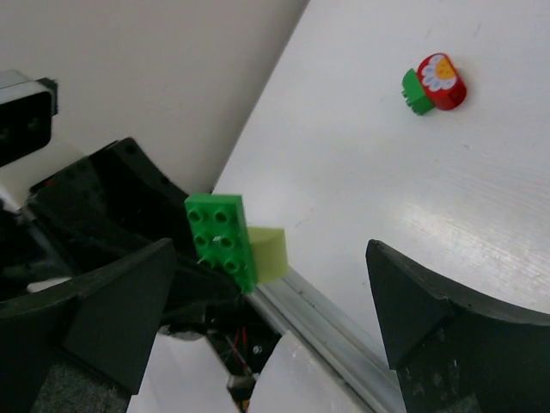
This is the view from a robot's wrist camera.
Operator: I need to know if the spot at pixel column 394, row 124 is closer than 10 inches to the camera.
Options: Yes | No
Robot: No
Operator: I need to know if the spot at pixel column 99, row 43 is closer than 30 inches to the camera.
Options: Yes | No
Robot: Yes
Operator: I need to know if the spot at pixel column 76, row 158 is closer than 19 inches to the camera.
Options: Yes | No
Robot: Yes
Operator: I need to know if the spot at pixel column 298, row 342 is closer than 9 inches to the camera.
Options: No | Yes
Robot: No
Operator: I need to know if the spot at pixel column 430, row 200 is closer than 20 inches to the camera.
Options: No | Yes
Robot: Yes
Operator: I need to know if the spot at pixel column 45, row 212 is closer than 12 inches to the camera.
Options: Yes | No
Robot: Yes
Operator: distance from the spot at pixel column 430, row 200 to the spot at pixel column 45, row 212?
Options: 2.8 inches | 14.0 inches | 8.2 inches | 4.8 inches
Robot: 14.0 inches
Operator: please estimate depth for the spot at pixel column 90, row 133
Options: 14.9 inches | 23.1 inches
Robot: 23.1 inches
